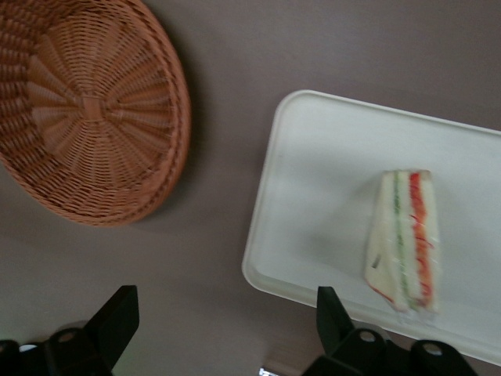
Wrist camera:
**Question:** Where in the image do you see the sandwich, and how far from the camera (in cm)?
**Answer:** (407, 239), 32 cm

